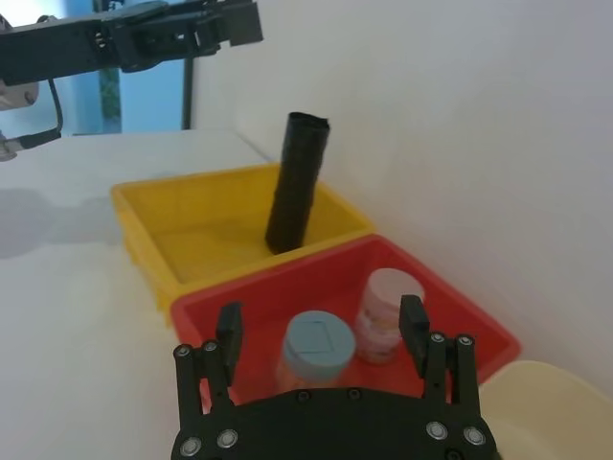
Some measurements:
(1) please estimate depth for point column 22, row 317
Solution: 32.7 centimetres
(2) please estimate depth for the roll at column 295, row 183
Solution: 39.7 centimetres
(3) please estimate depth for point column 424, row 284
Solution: 36.7 centimetres
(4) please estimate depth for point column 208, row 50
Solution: 22.3 centimetres
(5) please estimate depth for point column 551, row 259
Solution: 34.7 centimetres
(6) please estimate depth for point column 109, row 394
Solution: 28.7 centimetres
